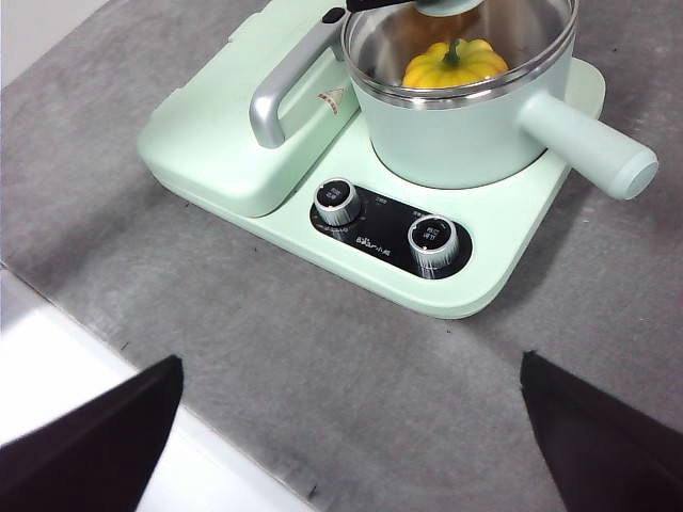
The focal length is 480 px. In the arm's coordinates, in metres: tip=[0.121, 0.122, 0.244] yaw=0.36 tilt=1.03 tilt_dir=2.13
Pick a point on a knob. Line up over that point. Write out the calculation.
Knob: pixel (337, 202)
Where the gripper would land: (462, 510)
Gap right in the picture ≈ -0.056 m
Gap up in the picture ≈ 0.197 m
Picture right, in the arm's axes = (cos(yaw), sin(yaw)) = (cos(0.36), sin(0.36)) = (0.936, 0.352)
Picture up, in the arm's axes = (-sin(yaw), cos(yaw)) = (-0.352, 0.936)
Move = gap right × picture right + gap up × picture up = -0.056 × (0.936, 0.352) + 0.197 × (-0.352, 0.936) = (-0.122, 0.165) m
New position = tip + move = (0.121, 0.122) + (-0.122, 0.165) = (-0.001, 0.287) m
Length of the move = √((-0.122)² + 0.165²) = 0.205 m
Lined up already (within 0.02 m)? 0.205 ≥ 0.02, so no
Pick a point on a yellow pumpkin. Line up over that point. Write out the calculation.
Yellow pumpkin: pixel (461, 63)
Where the gripper would land: (462, 510)
Gap right in the picture ≈ 0.051 m
Gap up in the picture ≈ 0.277 m
Picture right, in the arm's axes = (cos(yaw), sin(yaw)) = (cos(0.36), sin(0.36)) = (0.936, 0.352)
Picture up, in the arm's axes = (-sin(yaw), cos(yaw)) = (-0.352, 0.936)
Move = gap right × picture right + gap up × picture up = 0.051 × (0.936, 0.352) + 0.277 × (-0.352, 0.936) = (-0.050, 0.277) m
New position = tip + move = (0.121, 0.122) + (-0.050, 0.277) = (0.071, 0.399) m
Length of the move = √((-0.050)² + 0.277²) = 0.281 m
Lined up already (within 0.02 m)? 0.281 ≥ 0.02, so no
